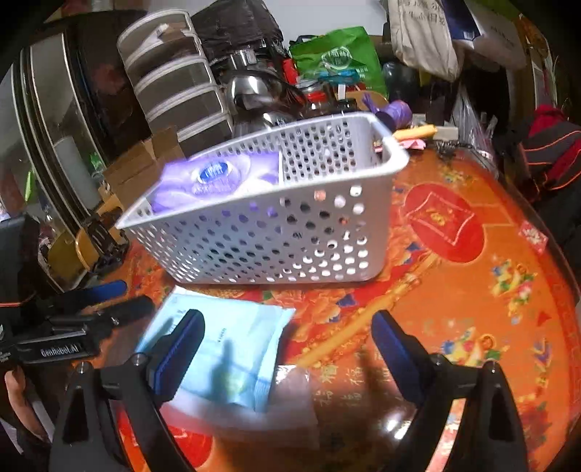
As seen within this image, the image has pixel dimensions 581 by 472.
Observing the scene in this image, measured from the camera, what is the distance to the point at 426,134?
1.259 ft

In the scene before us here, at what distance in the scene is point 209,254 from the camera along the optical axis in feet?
0.664

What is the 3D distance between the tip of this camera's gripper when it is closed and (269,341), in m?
0.039

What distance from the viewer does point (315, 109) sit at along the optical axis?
0.436 meters

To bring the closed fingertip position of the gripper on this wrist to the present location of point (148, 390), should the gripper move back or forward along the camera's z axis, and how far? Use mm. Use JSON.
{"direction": "back", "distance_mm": 76}

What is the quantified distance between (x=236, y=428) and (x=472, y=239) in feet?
1.030

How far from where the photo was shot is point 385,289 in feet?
0.653

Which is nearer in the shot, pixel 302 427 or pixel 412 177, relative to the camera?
pixel 302 427

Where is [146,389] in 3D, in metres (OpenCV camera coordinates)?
(-0.046, 0.046, 0.052)

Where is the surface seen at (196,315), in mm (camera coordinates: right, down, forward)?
(-45, 33, 103)

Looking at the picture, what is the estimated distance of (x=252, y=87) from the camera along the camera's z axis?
0.311 meters

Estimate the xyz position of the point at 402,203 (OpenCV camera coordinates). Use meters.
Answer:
(0.164, -0.066, 0.284)

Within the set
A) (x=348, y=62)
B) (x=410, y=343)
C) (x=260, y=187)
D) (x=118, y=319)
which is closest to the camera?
(x=410, y=343)

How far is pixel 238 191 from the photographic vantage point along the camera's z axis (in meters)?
0.178

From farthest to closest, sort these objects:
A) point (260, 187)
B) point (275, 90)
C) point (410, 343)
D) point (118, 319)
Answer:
1. point (275, 90)
2. point (260, 187)
3. point (118, 319)
4. point (410, 343)

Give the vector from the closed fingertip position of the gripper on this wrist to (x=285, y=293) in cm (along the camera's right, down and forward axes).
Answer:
(-0.3, 1.0, 10.4)

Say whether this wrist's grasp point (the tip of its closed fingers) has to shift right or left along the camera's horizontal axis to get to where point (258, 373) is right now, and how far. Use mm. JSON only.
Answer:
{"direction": "left", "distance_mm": 20}

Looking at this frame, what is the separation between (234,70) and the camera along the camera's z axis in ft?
1.020

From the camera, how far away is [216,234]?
6.98 inches

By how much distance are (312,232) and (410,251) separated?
13.3 centimetres

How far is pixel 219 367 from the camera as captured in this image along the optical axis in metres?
0.137

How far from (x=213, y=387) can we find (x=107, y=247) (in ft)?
1.510

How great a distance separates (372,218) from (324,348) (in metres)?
0.114

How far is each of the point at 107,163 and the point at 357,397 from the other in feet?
3.856

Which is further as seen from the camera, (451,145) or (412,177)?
(451,145)

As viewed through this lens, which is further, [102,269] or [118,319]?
[102,269]
